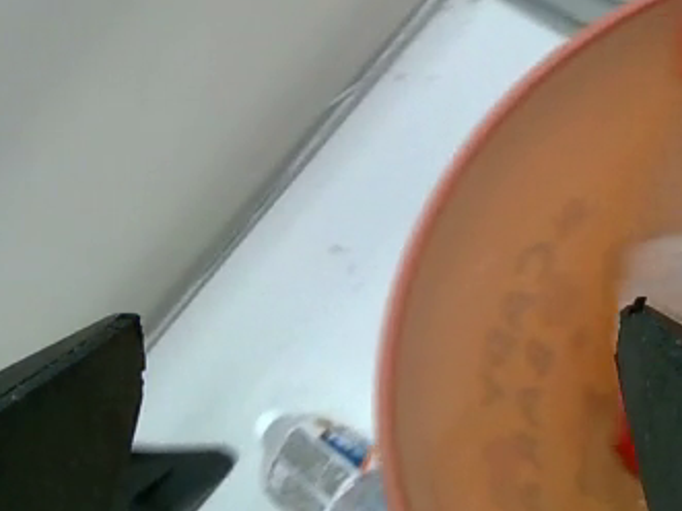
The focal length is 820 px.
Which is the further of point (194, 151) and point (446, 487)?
point (194, 151)

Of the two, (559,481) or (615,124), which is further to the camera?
(559,481)

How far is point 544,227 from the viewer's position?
12.54 inches

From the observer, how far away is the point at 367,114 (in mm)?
765

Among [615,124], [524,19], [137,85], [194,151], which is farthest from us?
[194,151]

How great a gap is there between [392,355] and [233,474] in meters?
0.445

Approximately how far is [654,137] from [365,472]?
0.300 meters

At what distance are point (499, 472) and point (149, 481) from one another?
19.4cm

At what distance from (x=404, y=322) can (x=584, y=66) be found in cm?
11.0

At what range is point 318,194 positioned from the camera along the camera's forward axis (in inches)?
30.13

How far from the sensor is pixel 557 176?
308mm

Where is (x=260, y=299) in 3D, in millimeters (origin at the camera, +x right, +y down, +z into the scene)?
(-72, 40, 758)

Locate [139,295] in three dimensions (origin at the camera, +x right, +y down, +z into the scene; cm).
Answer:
(-21.0, 4.1, 87.5)

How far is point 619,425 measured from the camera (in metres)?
0.370

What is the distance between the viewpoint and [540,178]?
0.306 meters

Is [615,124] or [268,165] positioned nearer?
[615,124]

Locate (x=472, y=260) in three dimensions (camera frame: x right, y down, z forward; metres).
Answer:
(0.050, 0.002, 0.303)

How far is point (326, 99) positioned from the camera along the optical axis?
32.64 inches

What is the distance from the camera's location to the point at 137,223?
825mm

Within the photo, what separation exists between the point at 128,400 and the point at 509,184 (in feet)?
0.627

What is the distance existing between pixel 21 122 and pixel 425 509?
588mm

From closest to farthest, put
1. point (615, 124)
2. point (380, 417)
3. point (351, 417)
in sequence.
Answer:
point (380, 417)
point (615, 124)
point (351, 417)

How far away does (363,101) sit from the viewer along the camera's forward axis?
77.8 centimetres
